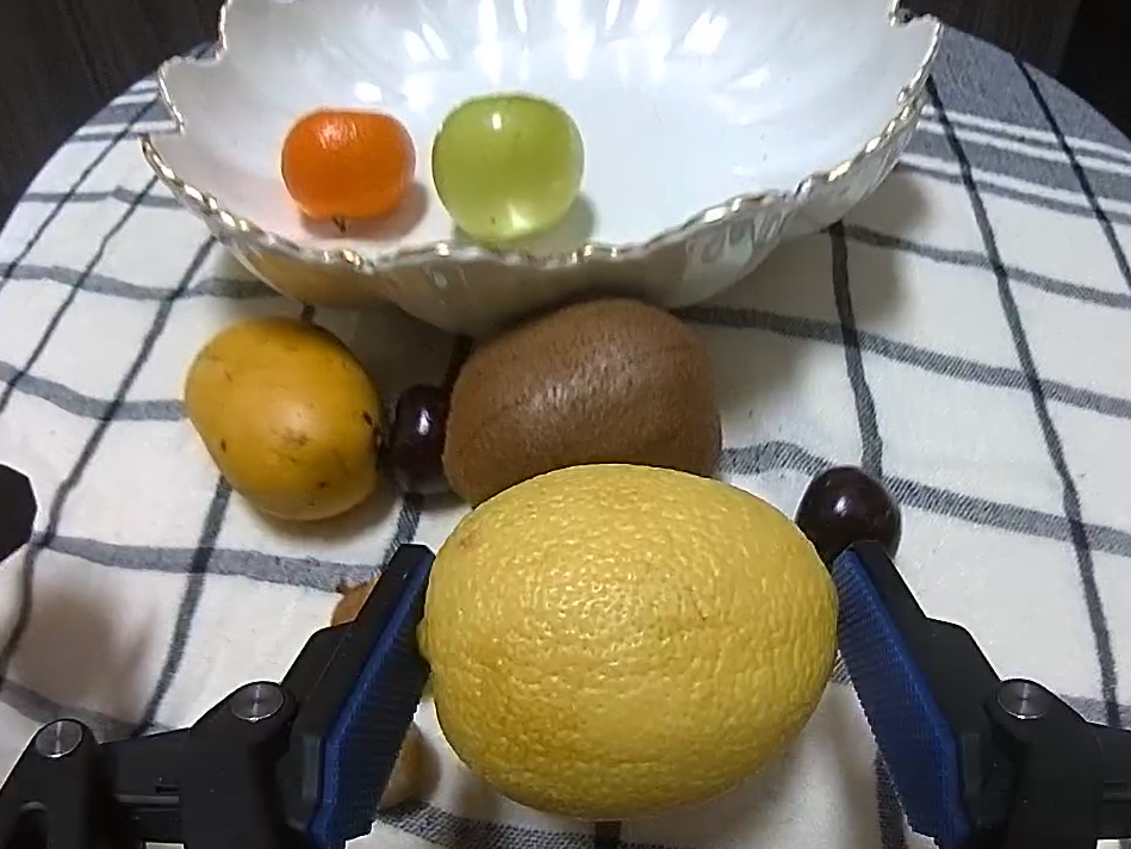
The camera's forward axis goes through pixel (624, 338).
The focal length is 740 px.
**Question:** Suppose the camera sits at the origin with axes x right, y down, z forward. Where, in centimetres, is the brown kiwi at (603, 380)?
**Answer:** (-0.7, 0.5, 15.0)

